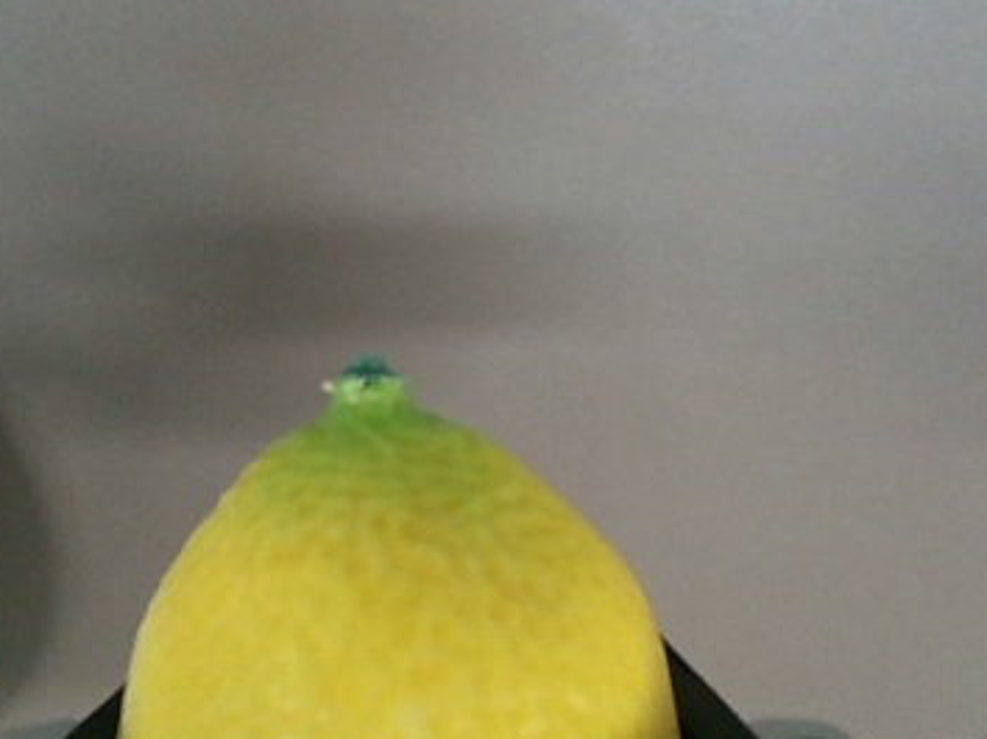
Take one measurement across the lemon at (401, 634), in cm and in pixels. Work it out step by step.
Actual size ~ 5.3 cm
Edges: (138, 634), (656, 634)
Size in pixels = 656 - 138 = 518 px
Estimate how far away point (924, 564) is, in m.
0.346
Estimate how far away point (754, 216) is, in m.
0.306
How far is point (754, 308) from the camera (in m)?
0.315
